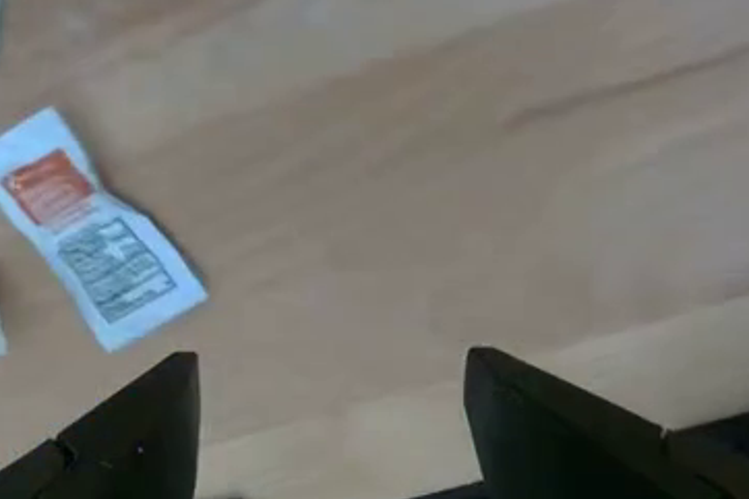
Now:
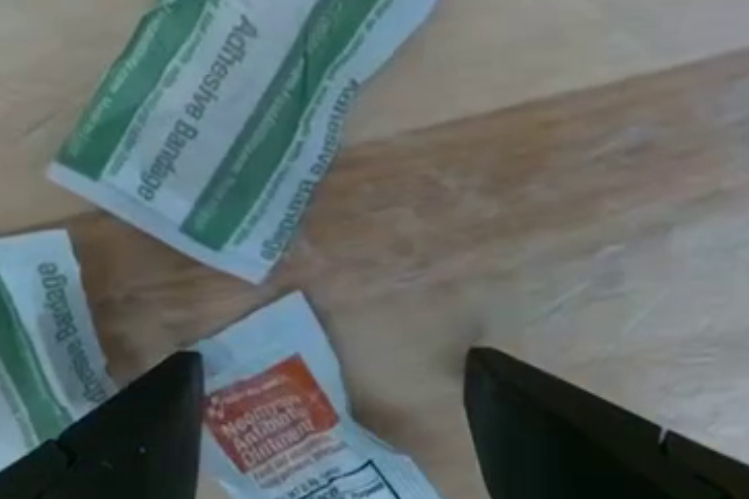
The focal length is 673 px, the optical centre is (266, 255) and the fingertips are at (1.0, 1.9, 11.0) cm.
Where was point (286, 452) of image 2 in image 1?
[64, 211]
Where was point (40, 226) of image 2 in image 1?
out of view
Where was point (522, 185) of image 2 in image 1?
out of view
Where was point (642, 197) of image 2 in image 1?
out of view
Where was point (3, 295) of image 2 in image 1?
out of view
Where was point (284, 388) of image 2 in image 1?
[55, 170]
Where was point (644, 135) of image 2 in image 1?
out of view
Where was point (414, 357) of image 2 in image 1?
[115, 124]
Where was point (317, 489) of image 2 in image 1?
[87, 236]
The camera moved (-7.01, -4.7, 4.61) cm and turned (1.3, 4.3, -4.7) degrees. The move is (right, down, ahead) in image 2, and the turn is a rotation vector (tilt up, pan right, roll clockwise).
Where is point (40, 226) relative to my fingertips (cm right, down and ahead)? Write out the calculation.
In image 1: out of view, so can't triangulate
Estimated depth ≈ 9.7 cm
Right of the camera = (x − centre x) × depth / focal length = (40 − 266) × 9.7 / 673 = -3.3 cm
Down from the camera = (y − centre y) × depth / focal length = (226 − 255) × 9.7 / 673 = -0.4 cm
From the fingertips = (right, down, depth) − fingertips = (-3.3, -0.4, 9.7) − (1.0, 1.9, 11.0) = (-4.3, -2.3, -1.3) cm
Between the fingers? no
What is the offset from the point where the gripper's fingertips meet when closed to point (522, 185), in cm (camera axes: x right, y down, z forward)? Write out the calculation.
In image 1: out of view, so can't triangulate
Estimated depth ≈ 9.5 cm
Right of the camera = (x − centre x) × depth / focal length = (522 − 266) × 9.5 / 673 = 3.6 cm
Down from the camera = (y − centre y) × depth / focal length = (185 − 255) × 9.5 / 673 = -1.0 cm
From the fingertips = (right, down, depth) − fingertips = (3.6, -1.0, 9.5) − (1.0, 1.9, 11.0) = (2.6, -2.9, -1.5) cm
Between the fingers? no
